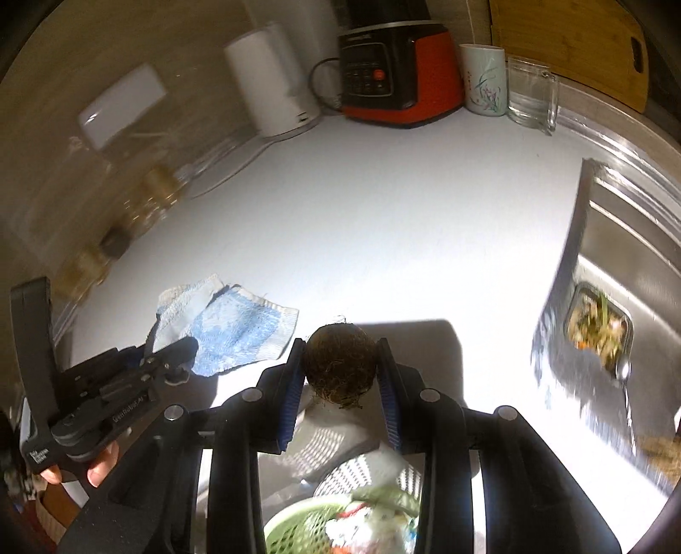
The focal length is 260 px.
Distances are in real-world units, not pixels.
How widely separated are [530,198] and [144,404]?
38.4 centimetres

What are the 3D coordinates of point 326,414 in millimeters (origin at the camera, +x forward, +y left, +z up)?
(168, 10, -94)

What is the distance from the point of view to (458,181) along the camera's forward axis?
26.8 centimetres

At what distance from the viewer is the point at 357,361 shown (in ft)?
0.332

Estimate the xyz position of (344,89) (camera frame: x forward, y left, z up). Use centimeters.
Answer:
(40.5, -0.8, 36.6)

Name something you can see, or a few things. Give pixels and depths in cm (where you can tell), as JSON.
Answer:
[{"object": "brown hairy ball", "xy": [341, 367], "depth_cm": 10.0}, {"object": "green mesh basket", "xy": [294, 524]}, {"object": "steel sink", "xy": [617, 239]}, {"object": "flowered mug", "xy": [483, 81], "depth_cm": 30.0}, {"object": "glass jug", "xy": [532, 94]}]

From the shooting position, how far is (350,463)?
139 mm

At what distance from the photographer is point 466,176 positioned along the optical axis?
10.64 inches

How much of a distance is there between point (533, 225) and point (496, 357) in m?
0.146

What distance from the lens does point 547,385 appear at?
0.130 metres

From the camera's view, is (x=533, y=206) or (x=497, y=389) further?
(x=533, y=206)

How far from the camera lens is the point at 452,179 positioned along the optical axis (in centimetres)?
27.3

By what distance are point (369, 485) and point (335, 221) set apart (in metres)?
0.247

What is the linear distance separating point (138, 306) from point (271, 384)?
35.9cm

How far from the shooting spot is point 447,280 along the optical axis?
0.203m

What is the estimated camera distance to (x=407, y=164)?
311 millimetres

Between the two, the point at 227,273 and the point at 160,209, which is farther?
the point at 160,209

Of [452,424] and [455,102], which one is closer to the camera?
[452,424]
